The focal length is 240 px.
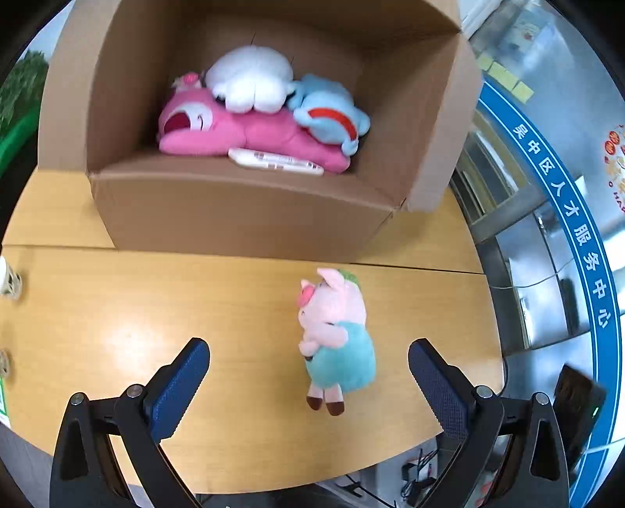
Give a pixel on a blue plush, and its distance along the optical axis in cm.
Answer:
(330,111), 33.0 cm

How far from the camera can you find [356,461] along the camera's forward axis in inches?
12.25

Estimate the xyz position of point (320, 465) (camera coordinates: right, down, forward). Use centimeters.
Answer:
(1.8, 31.9, 29.3)

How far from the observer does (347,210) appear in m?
0.315

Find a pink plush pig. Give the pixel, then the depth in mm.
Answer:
[334,335], 298 mm

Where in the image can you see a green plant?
[19, 90]

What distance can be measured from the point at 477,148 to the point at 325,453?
3.353ft

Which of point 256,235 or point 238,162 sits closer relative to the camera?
point 238,162

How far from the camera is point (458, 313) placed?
526 millimetres

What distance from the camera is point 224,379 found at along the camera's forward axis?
307 mm

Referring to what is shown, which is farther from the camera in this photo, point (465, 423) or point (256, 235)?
point (256, 235)

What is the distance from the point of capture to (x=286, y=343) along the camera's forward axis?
360 mm

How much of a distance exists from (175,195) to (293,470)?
0.424m

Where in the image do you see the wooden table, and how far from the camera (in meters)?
(156, 312), 0.304 meters

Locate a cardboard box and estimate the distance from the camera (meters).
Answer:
[242, 211], 0.289 meters

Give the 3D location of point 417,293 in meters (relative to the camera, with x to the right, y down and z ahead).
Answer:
(0.241, 0.054, 0.498)

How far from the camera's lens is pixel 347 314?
1.052ft

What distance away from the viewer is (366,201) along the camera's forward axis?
1.026 ft

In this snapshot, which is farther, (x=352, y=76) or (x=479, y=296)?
(x=479, y=296)

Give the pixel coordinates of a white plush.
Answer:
(250, 76)

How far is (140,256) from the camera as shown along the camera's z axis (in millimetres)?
323

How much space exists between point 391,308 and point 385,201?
22.0cm

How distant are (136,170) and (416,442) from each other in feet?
2.110
